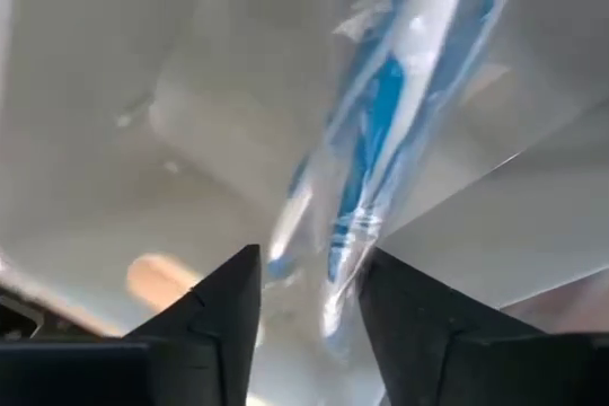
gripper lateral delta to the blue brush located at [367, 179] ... 0.011 m to the right.
